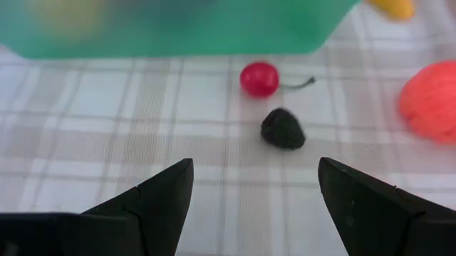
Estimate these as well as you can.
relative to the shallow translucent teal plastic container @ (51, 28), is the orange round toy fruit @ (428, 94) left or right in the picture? right
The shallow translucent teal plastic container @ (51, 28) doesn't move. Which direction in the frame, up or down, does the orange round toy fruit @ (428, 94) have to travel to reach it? up
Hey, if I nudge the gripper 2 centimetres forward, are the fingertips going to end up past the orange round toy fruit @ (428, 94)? nope
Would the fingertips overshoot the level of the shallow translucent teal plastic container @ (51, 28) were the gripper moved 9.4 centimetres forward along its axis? yep
